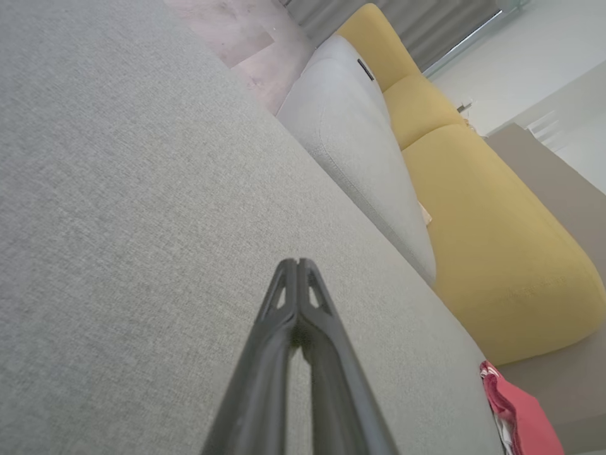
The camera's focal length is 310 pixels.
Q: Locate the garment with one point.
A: (516, 413)
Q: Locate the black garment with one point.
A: no black garment in view
